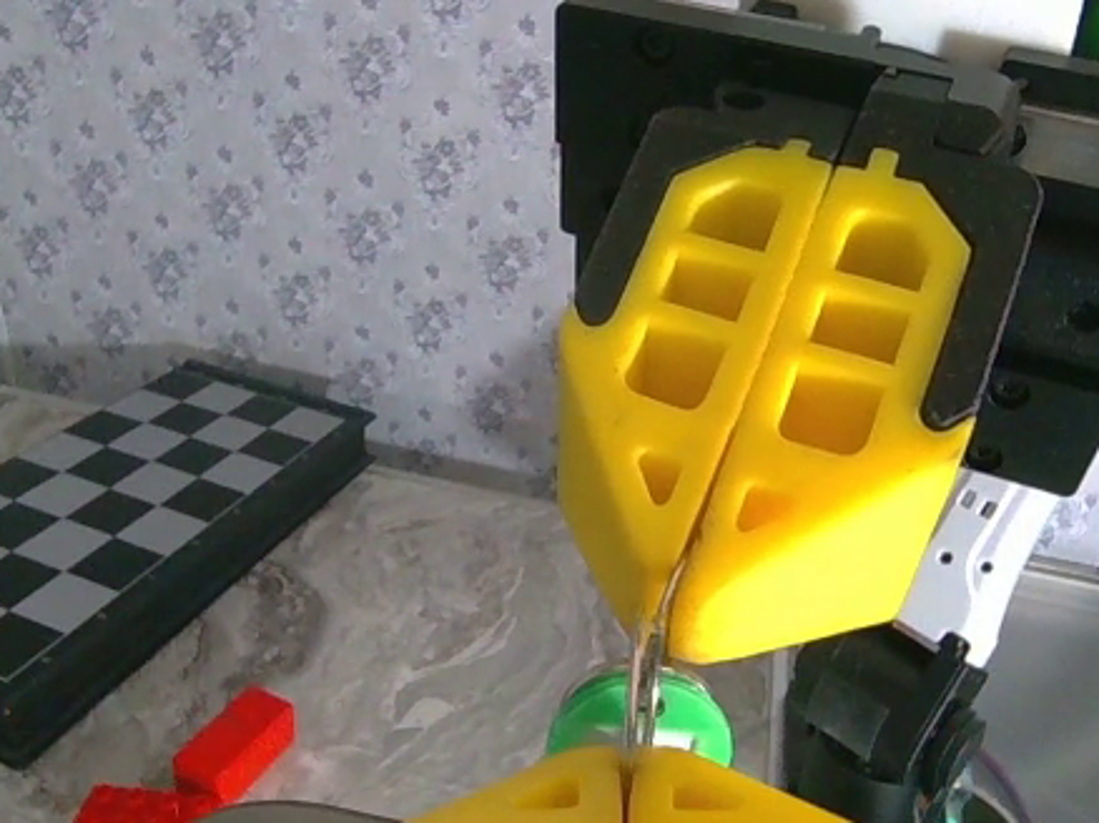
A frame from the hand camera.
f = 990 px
true width of the red plastic block at pixel (239, 743)	4 cm
the red plastic block at pixel (239, 743) length	6 cm
true distance the checkerboard at pixel (51, 573) to the red plastic block at pixel (239, 743)	17 cm
